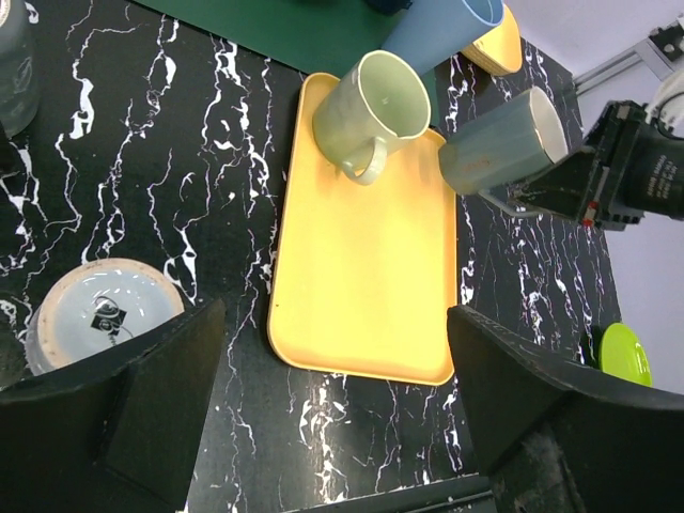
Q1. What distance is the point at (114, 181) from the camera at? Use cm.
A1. 31.2

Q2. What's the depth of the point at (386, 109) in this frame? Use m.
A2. 0.424

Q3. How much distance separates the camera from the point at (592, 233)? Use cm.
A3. 72.7

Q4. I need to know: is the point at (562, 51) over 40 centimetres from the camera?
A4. yes

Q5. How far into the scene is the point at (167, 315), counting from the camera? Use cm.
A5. 22.3

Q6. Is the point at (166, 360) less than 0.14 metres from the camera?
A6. yes

